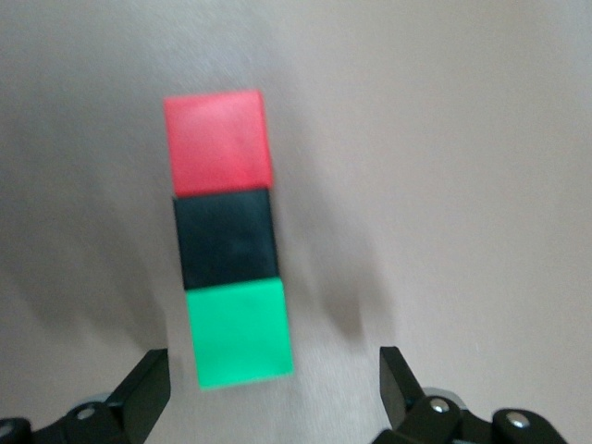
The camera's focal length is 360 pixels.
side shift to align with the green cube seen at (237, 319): 11 millimeters to the left
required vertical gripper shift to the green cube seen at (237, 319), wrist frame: 30 millimeters up
